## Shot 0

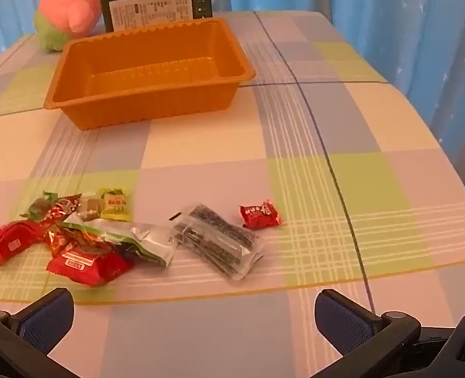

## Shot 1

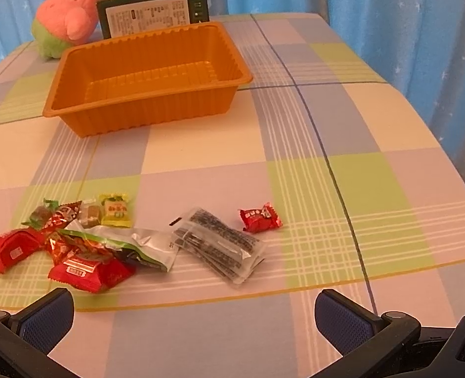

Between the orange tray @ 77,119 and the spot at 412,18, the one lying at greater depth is the spot at 412,18.
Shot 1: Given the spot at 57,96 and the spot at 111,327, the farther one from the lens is the spot at 57,96.
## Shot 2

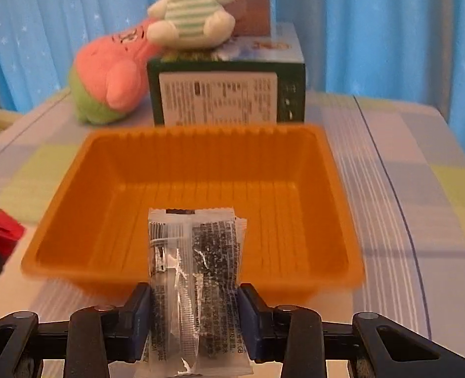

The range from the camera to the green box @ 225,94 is 46.6 centimeters.
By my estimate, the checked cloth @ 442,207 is 40.2 centimeters from the camera.
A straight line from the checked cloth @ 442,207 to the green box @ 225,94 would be 30.9 centimeters long.
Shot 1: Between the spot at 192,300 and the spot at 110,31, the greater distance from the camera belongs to the spot at 110,31.
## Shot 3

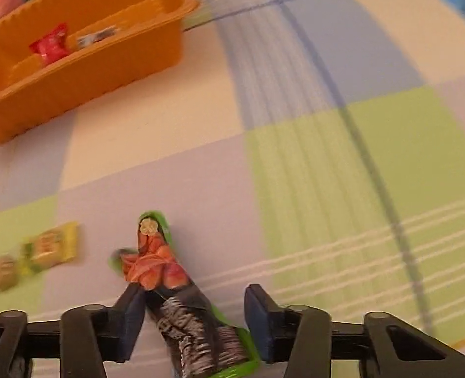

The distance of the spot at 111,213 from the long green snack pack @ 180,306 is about 13.2 centimeters.
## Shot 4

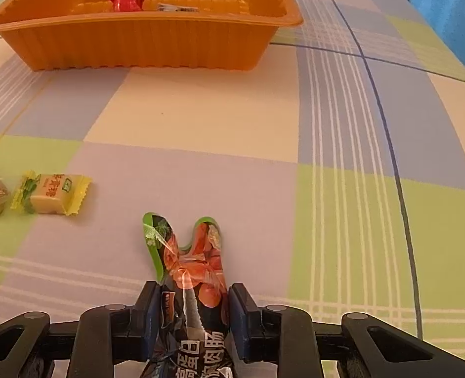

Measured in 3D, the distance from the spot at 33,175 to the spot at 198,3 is 30.4 centimeters.
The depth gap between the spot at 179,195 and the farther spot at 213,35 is 6.0 centimeters.
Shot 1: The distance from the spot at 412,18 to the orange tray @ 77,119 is 84.4 centimeters.
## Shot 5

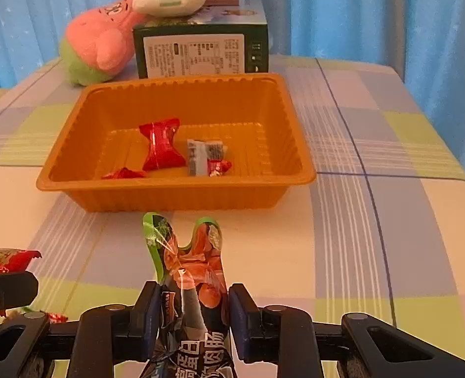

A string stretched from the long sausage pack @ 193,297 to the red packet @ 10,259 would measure 11.7 centimeters.
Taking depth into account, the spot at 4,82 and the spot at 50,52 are 32.5 centimeters apart.
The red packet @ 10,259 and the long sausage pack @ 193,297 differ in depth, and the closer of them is the long sausage pack.
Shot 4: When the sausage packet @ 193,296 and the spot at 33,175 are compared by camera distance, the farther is the spot at 33,175.
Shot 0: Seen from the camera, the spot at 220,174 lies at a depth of 41.3 centimeters.
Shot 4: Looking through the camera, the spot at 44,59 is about 29.1 centimeters away.
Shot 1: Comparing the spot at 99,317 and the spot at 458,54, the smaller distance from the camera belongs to the spot at 99,317.
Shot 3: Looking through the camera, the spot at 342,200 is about 20.9 centimeters away.
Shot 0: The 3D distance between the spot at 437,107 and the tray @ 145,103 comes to 97.2 centimeters.
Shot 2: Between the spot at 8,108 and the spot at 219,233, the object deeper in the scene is the spot at 8,108.
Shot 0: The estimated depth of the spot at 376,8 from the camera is 86.9 centimeters.
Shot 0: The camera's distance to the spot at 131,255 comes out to 32.5 centimeters.
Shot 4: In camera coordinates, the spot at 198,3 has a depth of 40.5 centimeters.
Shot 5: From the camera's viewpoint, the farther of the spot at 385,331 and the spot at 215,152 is the spot at 215,152.
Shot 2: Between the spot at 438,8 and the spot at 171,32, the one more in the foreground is the spot at 171,32.
